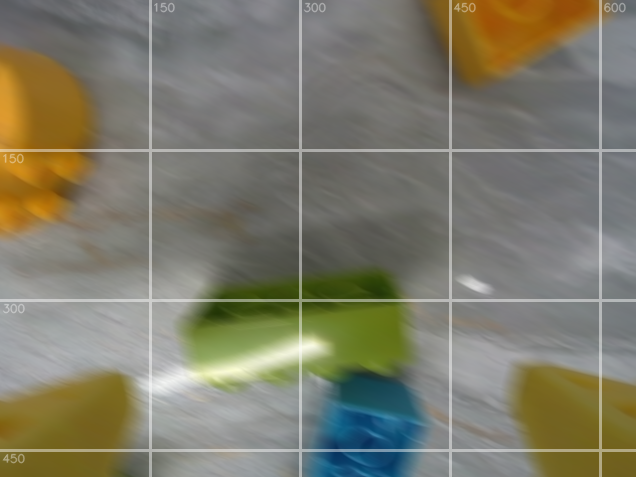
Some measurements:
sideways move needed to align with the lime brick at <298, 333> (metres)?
0.007 metres left.
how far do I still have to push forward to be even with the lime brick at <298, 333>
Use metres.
0.018 metres ahead.
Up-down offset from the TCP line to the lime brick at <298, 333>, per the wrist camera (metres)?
Approximately 0.001 metres up.
